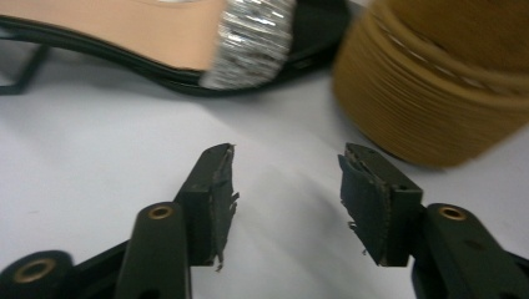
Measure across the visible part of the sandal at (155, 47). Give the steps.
Real size ≈ 18.3 cm
Endpoints: (40, 47), (336, 47)
Apparent size = 336 - 40 = 296 px
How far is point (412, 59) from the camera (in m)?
0.099
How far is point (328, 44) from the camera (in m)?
0.158
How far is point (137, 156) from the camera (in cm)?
12.8
